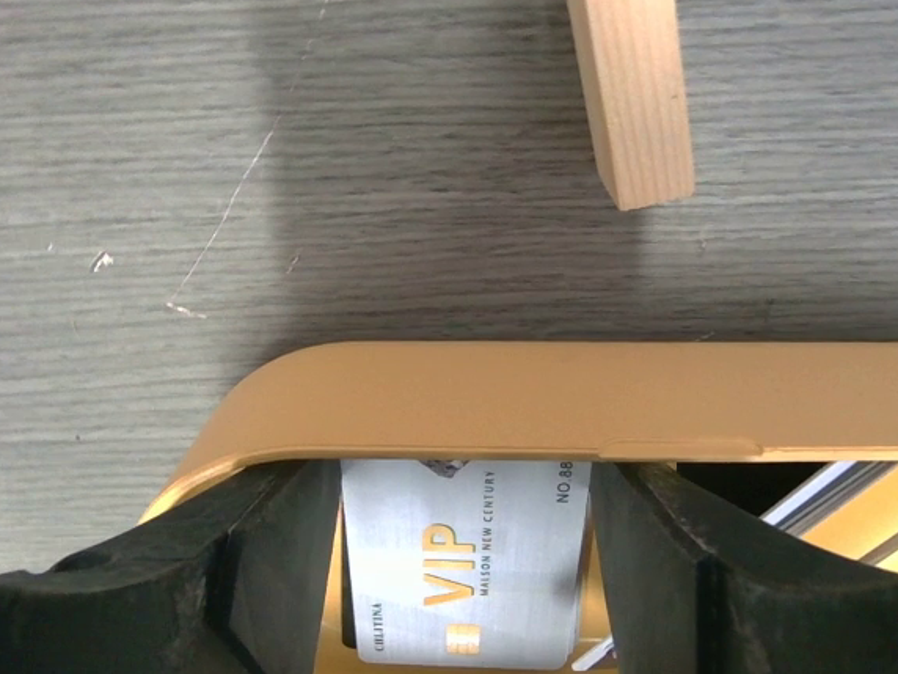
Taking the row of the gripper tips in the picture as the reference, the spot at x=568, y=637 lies below it.
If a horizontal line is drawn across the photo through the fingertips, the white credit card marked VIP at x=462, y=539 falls below it.
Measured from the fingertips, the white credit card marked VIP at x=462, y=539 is 24mm away.
